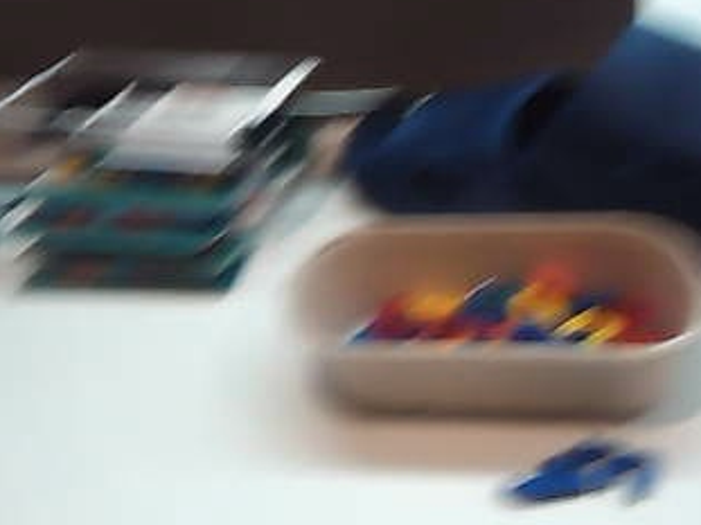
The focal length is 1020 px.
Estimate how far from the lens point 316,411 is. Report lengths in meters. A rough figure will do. 0.48 m
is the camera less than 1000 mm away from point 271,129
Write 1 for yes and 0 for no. 1
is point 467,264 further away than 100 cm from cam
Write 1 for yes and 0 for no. 0
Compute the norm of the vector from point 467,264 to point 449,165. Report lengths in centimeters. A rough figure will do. 8 cm
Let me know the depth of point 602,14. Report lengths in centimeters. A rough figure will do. 69 cm
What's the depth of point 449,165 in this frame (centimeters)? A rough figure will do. 59 cm
